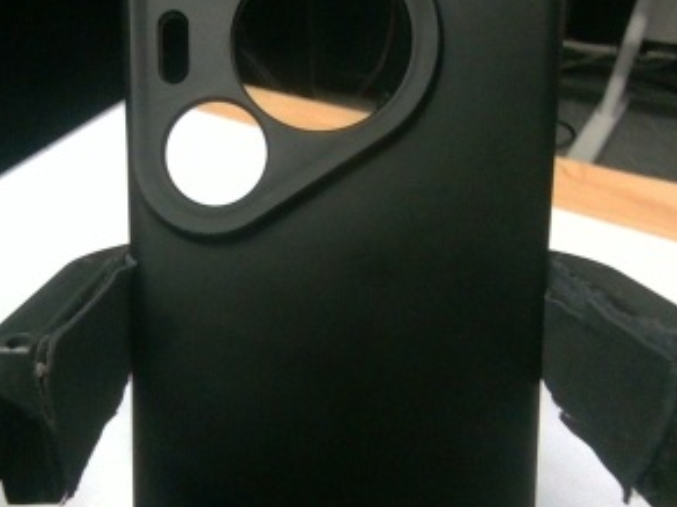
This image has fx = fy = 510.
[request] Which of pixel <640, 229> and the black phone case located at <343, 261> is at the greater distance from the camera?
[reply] I think pixel <640, 229>.
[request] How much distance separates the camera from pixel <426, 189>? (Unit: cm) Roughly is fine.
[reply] 8 centimetres.
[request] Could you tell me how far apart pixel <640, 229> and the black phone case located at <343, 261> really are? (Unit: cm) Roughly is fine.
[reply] Best guess: 37 centimetres.
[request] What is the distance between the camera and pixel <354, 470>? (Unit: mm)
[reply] Roughly 84 millimetres.
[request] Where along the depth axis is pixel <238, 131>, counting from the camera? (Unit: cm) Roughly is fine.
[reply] Somewhere near 47 centimetres.
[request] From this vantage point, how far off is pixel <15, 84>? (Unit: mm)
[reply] Looks like 1011 millimetres.
